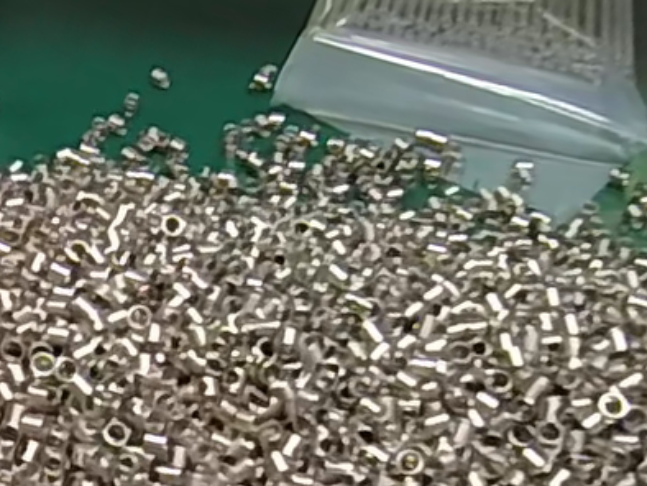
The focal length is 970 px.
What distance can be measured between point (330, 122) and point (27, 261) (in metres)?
0.233

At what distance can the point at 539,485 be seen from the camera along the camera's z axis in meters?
0.386

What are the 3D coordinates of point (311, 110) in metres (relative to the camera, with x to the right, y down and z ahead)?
(-0.009, -0.080, 0.603)

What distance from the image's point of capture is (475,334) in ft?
1.356

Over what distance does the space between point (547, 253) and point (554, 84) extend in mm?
162

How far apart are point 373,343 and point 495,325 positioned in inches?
2.12

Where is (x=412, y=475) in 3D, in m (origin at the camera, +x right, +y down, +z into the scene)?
(0.034, 0.089, 0.376)

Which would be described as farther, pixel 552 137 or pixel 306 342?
pixel 552 137

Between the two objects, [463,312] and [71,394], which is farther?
[463,312]

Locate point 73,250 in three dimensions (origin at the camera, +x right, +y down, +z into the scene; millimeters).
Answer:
(-111, 3, 426)

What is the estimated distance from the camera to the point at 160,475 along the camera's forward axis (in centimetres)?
37.1

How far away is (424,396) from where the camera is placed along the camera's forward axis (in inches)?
15.47

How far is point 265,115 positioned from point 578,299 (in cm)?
23.2

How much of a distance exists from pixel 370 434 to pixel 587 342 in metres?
0.100

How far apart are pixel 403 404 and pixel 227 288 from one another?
0.291 ft

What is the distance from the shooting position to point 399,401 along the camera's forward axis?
1.283 feet

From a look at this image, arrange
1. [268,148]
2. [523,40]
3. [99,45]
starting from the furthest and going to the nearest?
[99,45] > [523,40] > [268,148]

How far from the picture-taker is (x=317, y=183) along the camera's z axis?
1.783 feet

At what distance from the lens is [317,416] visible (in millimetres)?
378

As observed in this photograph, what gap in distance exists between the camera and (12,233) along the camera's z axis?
45.1 centimetres

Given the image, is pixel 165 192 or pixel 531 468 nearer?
pixel 531 468

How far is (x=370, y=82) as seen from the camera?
0.600 metres

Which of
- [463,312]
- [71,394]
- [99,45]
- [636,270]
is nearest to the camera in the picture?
[71,394]
